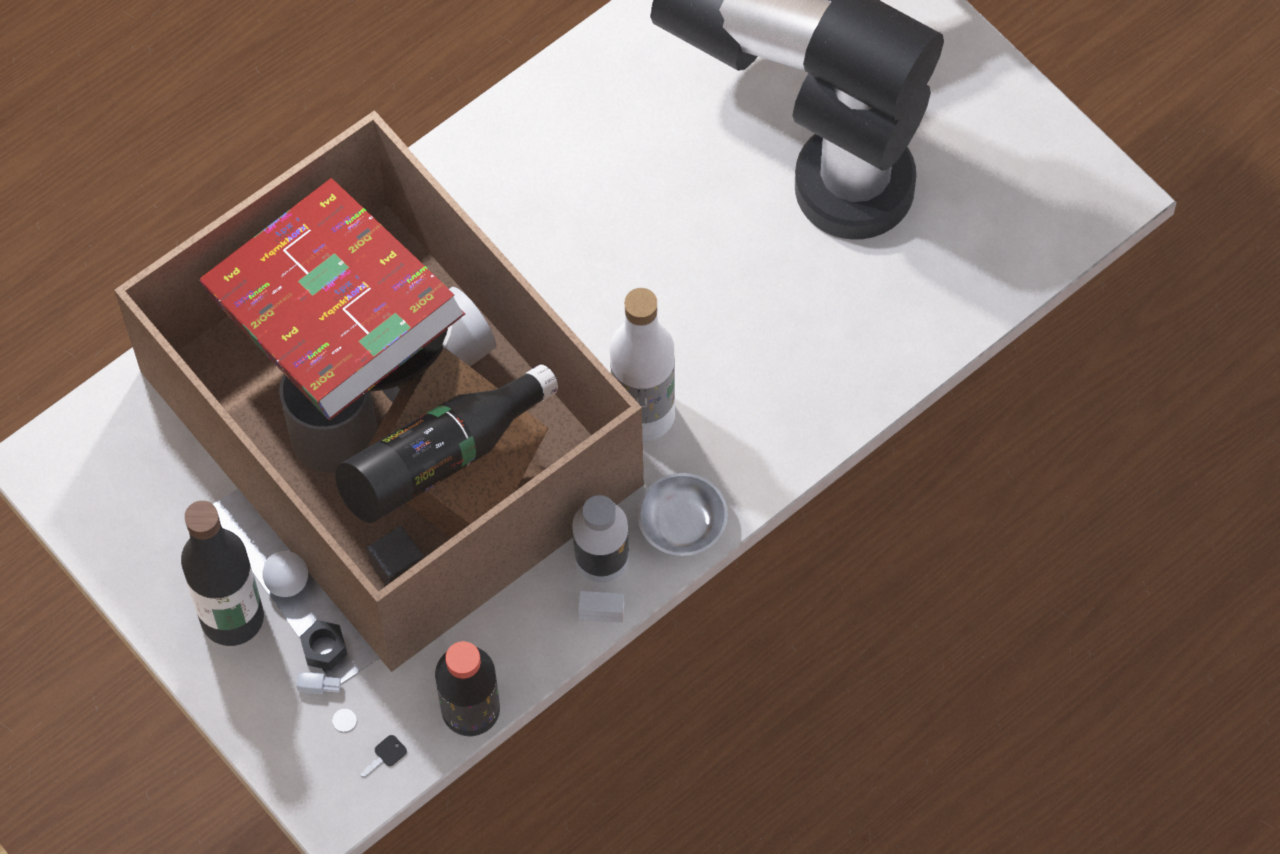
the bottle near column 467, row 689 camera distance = 3.20 m
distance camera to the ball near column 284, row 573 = 3.31 m
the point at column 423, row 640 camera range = 3.31 m
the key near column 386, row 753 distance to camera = 3.28 m
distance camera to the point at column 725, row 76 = 3.58 m
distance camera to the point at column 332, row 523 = 3.37 m
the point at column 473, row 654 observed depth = 3.18 m
